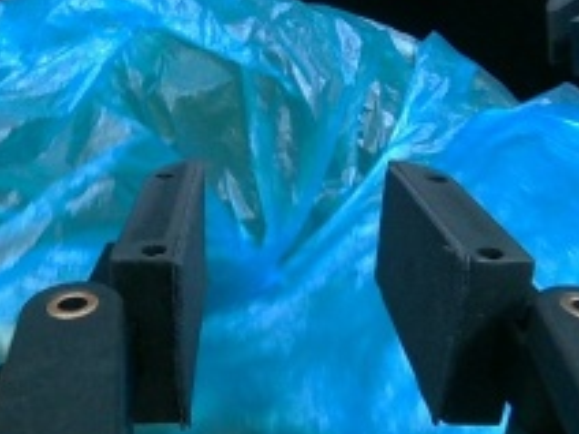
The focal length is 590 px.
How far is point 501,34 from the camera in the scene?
3.996ft

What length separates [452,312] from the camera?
3.27 inches

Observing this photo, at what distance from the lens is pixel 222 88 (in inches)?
6.97

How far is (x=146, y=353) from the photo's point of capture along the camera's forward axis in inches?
3.01

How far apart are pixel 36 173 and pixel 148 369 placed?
0.081 meters

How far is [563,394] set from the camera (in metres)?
0.067

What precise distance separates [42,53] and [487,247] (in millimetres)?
139

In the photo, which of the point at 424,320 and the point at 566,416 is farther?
the point at 424,320

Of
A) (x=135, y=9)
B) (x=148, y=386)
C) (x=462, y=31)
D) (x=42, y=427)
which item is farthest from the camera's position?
(x=462, y=31)

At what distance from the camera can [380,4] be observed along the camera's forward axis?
1.353 metres

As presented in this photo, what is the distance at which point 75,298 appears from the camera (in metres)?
0.070

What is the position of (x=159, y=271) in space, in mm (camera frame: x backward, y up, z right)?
(-73, -7, -16)

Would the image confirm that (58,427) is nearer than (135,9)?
Yes

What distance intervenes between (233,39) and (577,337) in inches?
5.56

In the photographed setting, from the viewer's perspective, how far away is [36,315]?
6.6 centimetres

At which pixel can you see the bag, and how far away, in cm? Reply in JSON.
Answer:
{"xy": [277, 124], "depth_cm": 18.1}

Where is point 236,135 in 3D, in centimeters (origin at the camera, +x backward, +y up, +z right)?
(-17.6, 2.5, -1.6)

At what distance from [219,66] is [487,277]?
0.122 meters
